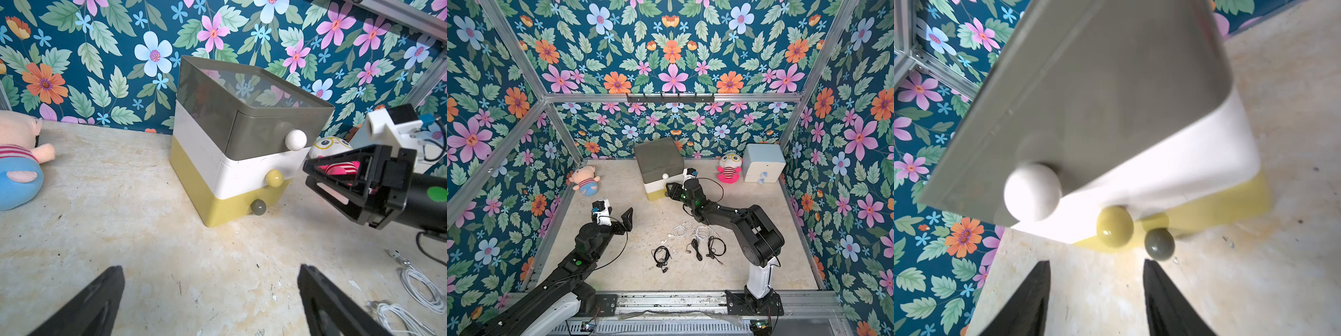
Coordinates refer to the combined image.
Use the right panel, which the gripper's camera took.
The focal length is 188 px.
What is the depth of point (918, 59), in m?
0.51
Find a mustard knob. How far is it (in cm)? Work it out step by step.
Position in the image: (1114, 227)
Edge pixels: (1096, 227), (1133, 227)
Apparent size = 1133 - 1096 = 37 px
True size ~ 2.7 cm
Distance = focal length * true size / apparent size = 188 * 2.7 / 37 = 13.7 cm
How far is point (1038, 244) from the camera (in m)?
0.38
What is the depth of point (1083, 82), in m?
0.07
